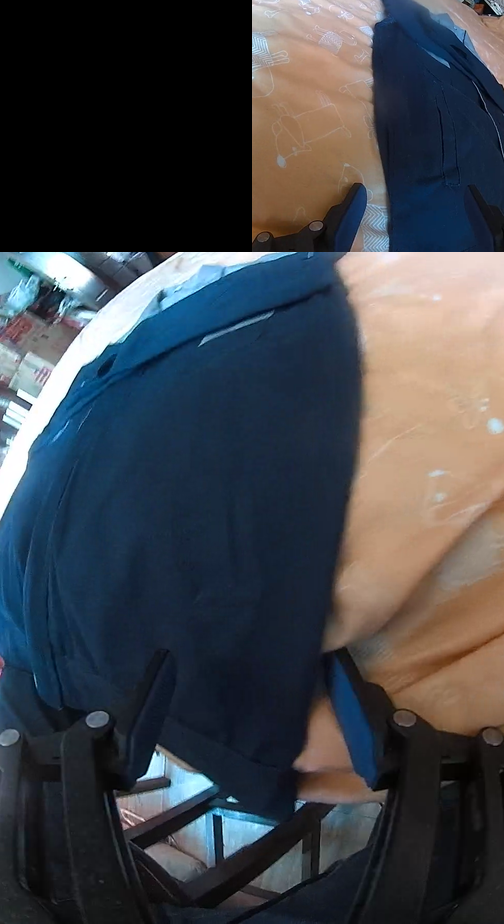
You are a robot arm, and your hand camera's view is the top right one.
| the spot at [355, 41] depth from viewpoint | 193 millimeters |
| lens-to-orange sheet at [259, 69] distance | 109 millimeters |
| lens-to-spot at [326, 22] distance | 178 millimeters |
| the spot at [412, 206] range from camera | 131 millimeters |
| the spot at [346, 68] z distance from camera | 160 millimeters |
